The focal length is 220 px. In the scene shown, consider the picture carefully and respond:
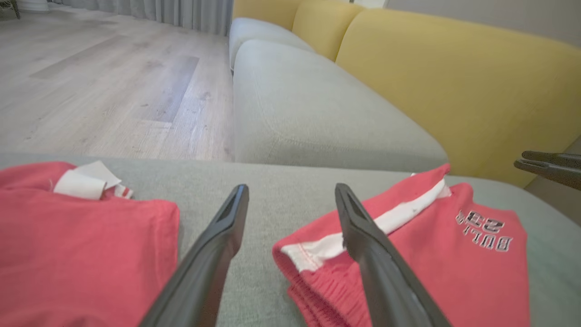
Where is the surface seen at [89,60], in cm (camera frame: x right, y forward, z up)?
(-124.4, 131.1, 70.4)

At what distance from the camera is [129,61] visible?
1437mm

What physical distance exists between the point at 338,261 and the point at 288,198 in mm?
111

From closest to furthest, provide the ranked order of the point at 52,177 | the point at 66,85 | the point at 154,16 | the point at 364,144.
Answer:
the point at 52,177 < the point at 364,144 < the point at 66,85 < the point at 154,16

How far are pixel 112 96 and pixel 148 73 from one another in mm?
403

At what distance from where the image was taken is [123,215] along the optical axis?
0.485 feet

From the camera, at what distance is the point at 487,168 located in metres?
0.597

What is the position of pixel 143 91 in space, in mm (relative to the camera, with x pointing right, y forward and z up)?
(-781, 1158, 435)

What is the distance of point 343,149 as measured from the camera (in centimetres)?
48.4

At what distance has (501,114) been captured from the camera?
21.57 inches

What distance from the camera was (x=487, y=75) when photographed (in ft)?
1.914

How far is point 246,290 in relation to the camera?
0.153 meters

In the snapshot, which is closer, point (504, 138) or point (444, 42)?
point (504, 138)

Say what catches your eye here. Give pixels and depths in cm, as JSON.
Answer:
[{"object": "yellow backrest", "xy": [453, 68], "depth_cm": 67.3}, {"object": "shorts", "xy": [431, 258], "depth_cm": 19.1}]

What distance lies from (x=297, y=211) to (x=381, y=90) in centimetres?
92.8

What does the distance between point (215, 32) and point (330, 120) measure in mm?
3176

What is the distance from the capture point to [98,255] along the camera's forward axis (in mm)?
120

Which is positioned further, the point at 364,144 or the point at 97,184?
the point at 364,144
